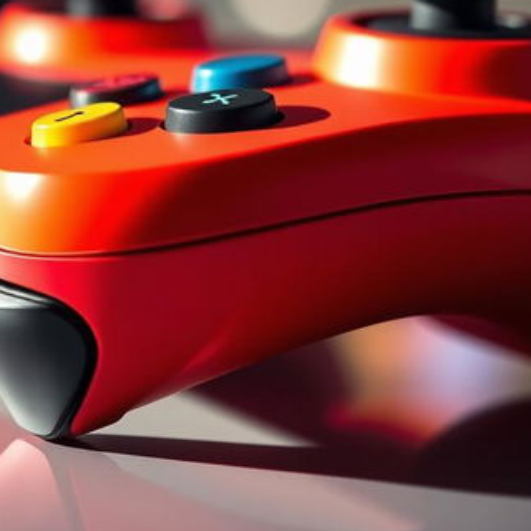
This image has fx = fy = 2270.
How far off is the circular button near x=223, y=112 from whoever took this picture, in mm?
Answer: Roughly 234 mm from the viewpoint.
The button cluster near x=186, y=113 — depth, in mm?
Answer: Its depth is about 235 mm.
